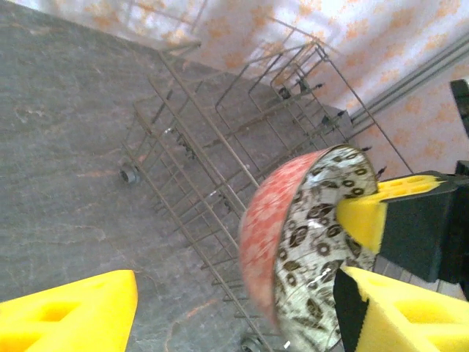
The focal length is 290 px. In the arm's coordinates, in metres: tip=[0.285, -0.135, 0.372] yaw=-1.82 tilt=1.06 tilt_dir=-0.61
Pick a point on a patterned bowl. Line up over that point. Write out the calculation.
Patterned bowl: pixel (295, 246)
Where the gripper would land: (87, 322)
Offset right in the picture ~ 0.092 m
Offset up in the picture ~ 0.041 m
Picture right, in the arm's axes = (cos(yaw), sin(yaw)) = (cos(-1.82), sin(-1.82)) = (-0.247, -0.969)
Picture up, in the arm's axes = (-sin(yaw), cos(yaw)) = (0.969, -0.247)
Move = offset right * picture right + offset up * picture up = 0.092 * (-0.247, -0.969) + 0.041 * (0.969, -0.247) = (0.017, -0.099) m
Target = tip + move = (0.285, -0.135) + (0.017, -0.099) = (0.302, -0.234) m
Distance to move = sqrt(0.017**2 + (-0.099)**2) = 0.100 m
Already lined up (within 0.02 m)? 0.100 >= 0.02, so no
